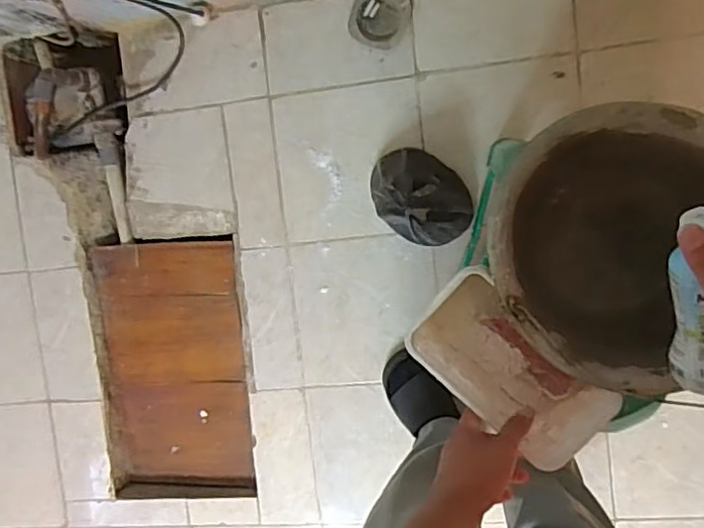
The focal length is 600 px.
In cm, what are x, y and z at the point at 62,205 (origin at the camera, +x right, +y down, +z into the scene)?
(-62.0, -12.5, 134.2)

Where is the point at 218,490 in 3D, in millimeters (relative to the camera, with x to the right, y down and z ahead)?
(-300, 516, 1392)

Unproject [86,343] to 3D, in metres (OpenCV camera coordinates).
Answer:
(-0.594, 0.180, 1.401)

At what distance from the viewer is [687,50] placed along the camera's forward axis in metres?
1.057

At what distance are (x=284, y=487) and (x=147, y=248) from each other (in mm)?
606

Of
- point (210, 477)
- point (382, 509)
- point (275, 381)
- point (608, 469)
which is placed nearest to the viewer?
point (382, 509)

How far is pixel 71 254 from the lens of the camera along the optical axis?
135.9 centimetres

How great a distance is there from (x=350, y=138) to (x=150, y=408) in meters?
0.786

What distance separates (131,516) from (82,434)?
23.2cm

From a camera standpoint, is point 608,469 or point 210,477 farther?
point 210,477

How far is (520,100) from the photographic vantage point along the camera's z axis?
1.131 metres

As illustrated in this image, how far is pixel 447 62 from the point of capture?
1151mm

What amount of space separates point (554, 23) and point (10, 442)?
4.967ft

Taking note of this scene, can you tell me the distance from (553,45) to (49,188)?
1.077 meters

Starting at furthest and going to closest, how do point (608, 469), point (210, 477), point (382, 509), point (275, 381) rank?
point (210, 477), point (275, 381), point (608, 469), point (382, 509)

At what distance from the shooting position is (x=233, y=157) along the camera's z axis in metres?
1.269

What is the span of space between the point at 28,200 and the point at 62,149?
0.473ft

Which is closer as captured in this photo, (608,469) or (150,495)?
(608,469)

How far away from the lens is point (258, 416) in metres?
1.347

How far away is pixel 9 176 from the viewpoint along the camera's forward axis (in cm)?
135.4

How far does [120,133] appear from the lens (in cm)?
129.7

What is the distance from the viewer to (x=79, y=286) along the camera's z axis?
1371mm

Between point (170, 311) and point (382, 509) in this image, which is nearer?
point (382, 509)
